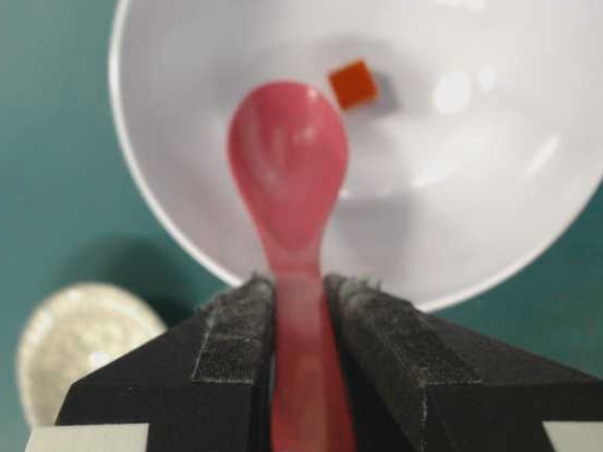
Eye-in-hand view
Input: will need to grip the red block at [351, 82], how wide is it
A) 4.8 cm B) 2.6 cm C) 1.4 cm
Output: C) 1.4 cm
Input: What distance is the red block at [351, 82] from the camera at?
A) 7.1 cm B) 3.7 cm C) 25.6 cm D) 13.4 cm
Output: C) 25.6 cm
